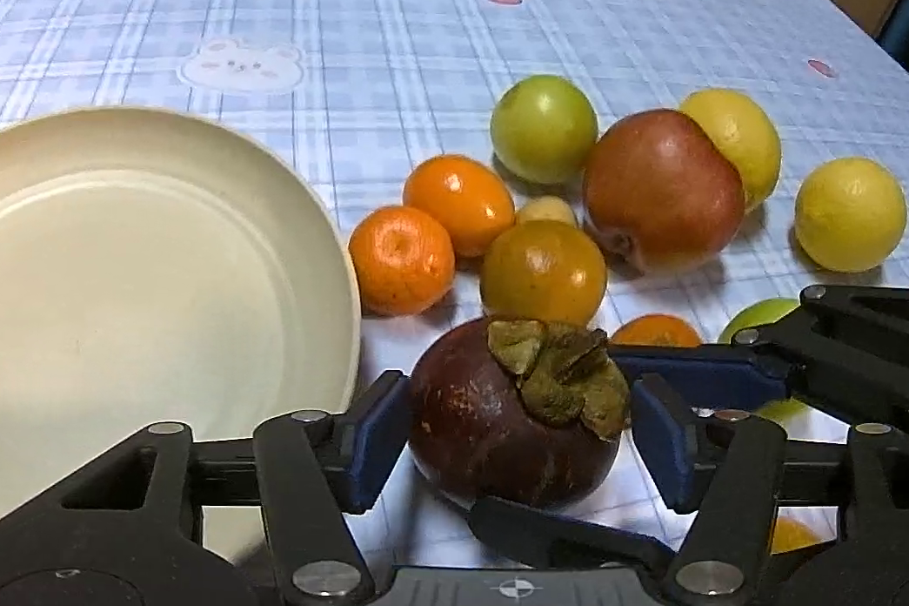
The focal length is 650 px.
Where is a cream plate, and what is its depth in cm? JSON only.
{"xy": [96, 274], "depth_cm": 19.5}
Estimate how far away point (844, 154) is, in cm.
39.7
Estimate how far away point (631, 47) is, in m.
0.416
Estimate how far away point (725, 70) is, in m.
0.432
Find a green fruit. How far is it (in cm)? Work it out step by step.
Position in the image: (541, 121)
Endpoints: (518, 176), (568, 80)
Span in the image = √((568 - 518)² + (176 - 80)²) = 108 px
True span ≈ 4.6 cm
Distance = focal length · true span / span in the image = 650 · 4.6 / 108 = 27.7 cm
